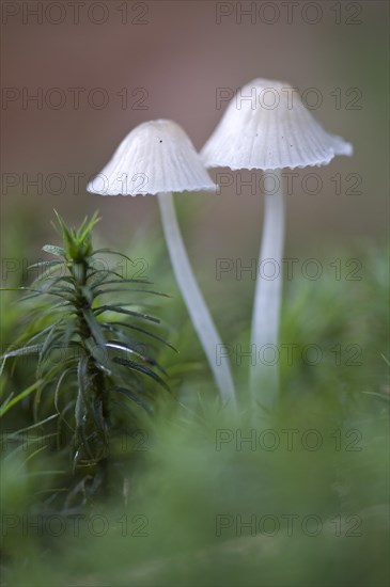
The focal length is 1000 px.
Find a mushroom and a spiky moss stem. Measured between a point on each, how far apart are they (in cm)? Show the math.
Mushroom: pixel (268, 146), depth ≈ 14.7 cm
Spiky moss stem: pixel (91, 375), depth ≈ 13.2 cm
Gap in the image plane ≈ 4.1 cm
Depth gap = 14.7 - 13.2 = 1.5 cm
Straight-line distance = √(gap in the image plane² + depth gap²) = √(4.1² + 1.5²) = 4.4 cm
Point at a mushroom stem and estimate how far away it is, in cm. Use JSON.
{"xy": [267, 302], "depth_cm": 15.8}
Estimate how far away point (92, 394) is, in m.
0.133
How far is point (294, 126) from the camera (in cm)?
15.0
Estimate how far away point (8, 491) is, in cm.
12.4
